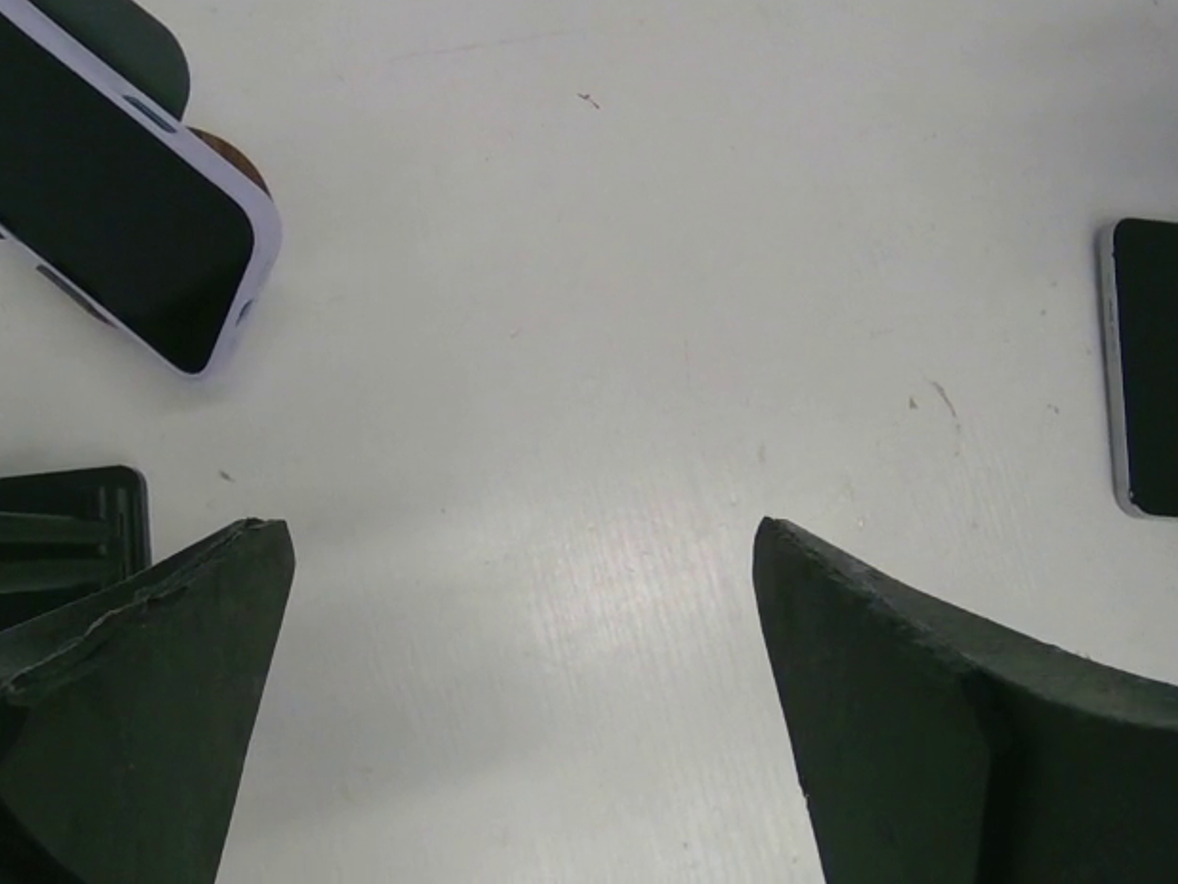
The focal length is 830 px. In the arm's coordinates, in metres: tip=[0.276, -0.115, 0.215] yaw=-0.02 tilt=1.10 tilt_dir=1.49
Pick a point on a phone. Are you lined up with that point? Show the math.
Phone: pixel (1177, 318)
Where the gripper would land, going straight down: (464, 582)
Offset right in the image ≈ 0.338 m
Offset up in the image ≈ 0.127 m
Image right, in the arm's axes = (cos(yaw), sin(yaw)) = (cos(-0.02), sin(-0.02)) = (1.000, -0.020)
Image up, in the arm's axes = (-sin(yaw), cos(yaw)) = (0.020, 1.000)
Move = offset right × image right + offset up × image up = 0.338 × (1.000, -0.020) + 0.127 × (0.020, 1.000) = (0.341, 0.120) m
New position = tip + move = (0.276, -0.115) + (0.341, 0.120) = (0.617, 0.005) m
Distance to move = √(0.341² + 0.120²) = 0.361 m
Lined up (within 0.02 m)? 0.361 ≥ 0.02, so no
